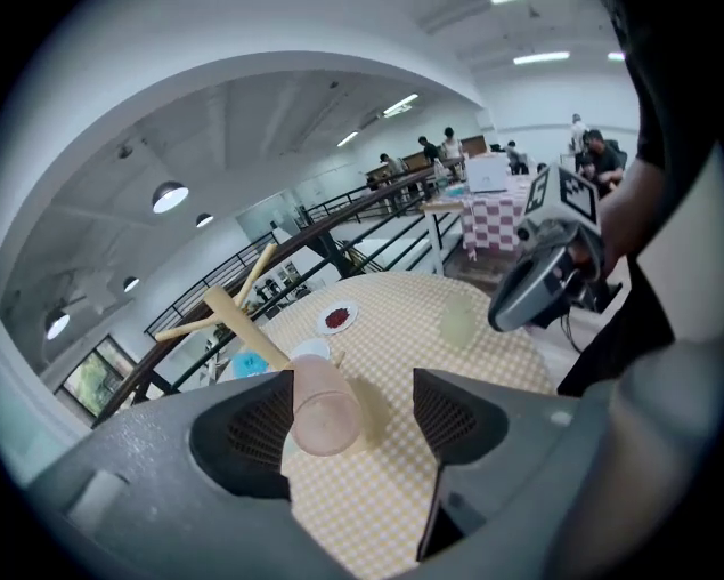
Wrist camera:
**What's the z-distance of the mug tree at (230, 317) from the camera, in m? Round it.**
About 0.14 meters.

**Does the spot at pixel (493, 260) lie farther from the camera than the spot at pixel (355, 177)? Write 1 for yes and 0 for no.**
0

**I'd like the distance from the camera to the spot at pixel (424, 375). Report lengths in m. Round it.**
The spot at pixel (424, 375) sits about 0.08 meters away.

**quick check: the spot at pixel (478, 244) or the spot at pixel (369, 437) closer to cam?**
The spot at pixel (369, 437) is closer to the camera.

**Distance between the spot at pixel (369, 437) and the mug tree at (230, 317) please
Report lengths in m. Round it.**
That's roughly 0.31 meters.

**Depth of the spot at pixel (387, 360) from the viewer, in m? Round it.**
About 0.39 meters.

